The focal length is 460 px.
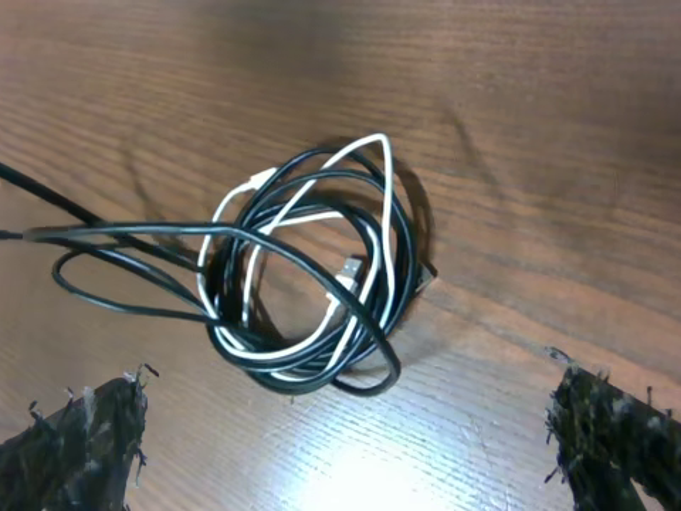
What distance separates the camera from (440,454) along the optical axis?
0.768ft

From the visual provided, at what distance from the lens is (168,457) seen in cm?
30.6

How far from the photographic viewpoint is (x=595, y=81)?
0.22 m

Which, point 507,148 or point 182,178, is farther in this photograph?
point 182,178

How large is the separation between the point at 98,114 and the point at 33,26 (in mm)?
149

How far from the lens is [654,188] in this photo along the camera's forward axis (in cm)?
20.9

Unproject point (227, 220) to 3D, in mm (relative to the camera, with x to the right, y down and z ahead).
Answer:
(-75, -23, 307)

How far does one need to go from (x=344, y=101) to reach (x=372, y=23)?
50mm

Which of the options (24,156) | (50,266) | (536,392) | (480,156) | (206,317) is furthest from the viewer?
(24,156)

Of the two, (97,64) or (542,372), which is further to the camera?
(97,64)

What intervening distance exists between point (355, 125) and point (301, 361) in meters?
0.14

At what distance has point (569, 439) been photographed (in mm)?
92

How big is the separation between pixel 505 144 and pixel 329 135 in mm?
103

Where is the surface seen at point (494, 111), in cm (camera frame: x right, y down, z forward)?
(8.1, -7.6, 24.3)

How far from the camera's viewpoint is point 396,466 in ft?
0.80

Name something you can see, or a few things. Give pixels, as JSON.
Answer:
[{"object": "coil", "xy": [314, 286]}]

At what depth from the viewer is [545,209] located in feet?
0.74

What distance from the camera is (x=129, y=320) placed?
33.5 cm
